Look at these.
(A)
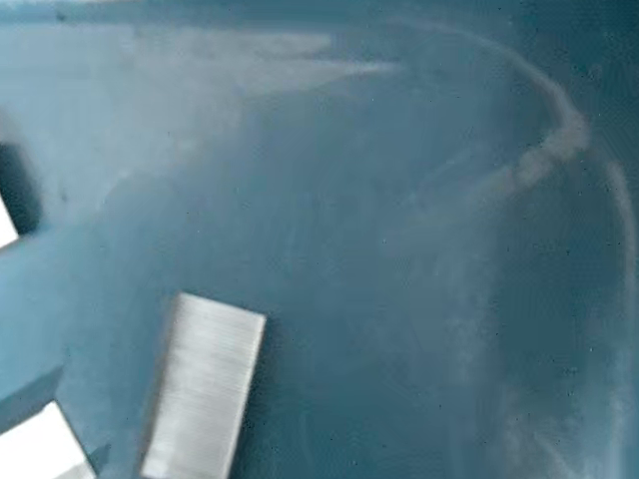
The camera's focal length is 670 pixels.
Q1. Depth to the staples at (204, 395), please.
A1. 4 in

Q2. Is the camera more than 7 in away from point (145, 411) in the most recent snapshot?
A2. nope

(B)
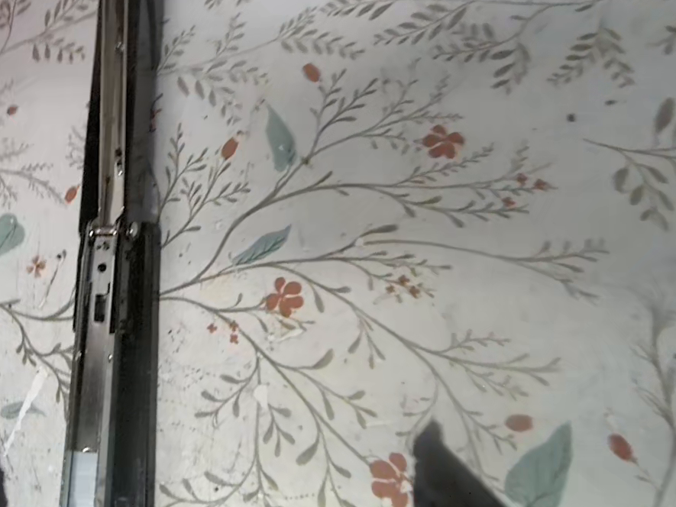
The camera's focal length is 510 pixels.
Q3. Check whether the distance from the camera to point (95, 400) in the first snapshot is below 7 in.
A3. yep

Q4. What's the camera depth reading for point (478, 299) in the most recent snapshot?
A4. 9 in

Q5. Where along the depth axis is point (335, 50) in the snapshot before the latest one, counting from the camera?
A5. 3 in

